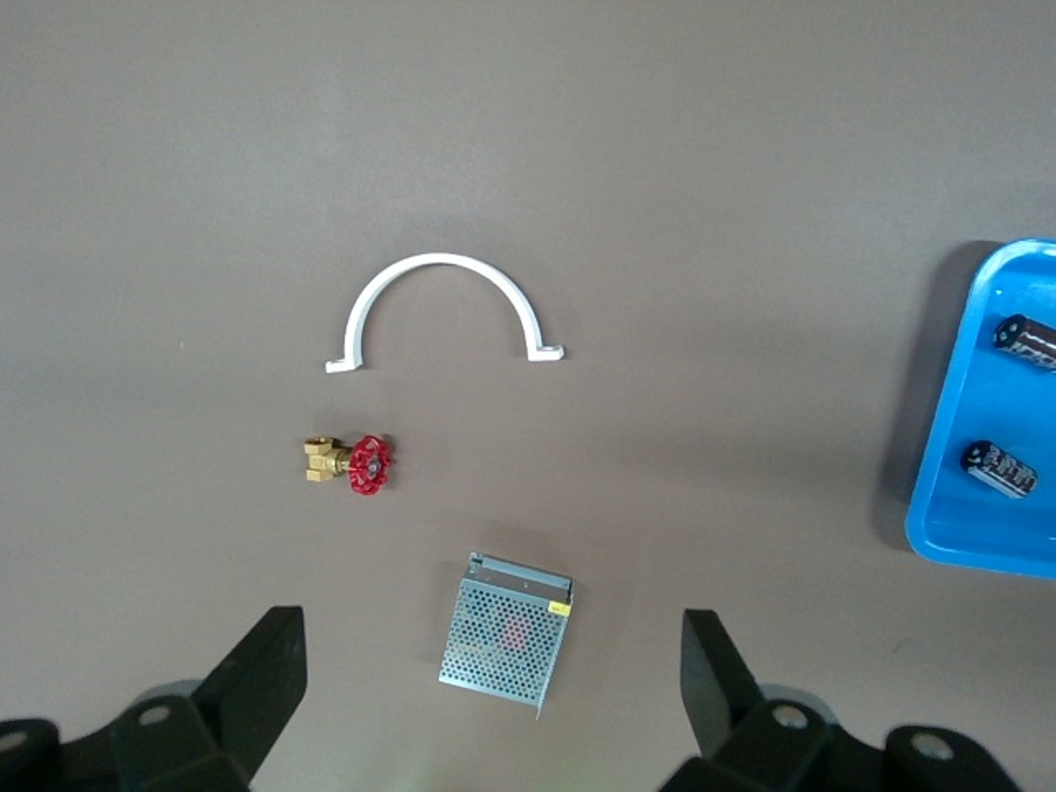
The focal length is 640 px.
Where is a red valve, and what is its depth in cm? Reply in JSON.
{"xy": [368, 462], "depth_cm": 54.2}
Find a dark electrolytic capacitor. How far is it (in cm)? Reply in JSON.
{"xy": [984, 461], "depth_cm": 50.6}
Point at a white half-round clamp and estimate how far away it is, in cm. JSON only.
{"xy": [540, 353], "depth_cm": 52.0}
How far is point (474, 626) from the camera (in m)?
0.571
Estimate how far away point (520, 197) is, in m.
0.517
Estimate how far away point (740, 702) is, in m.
0.114
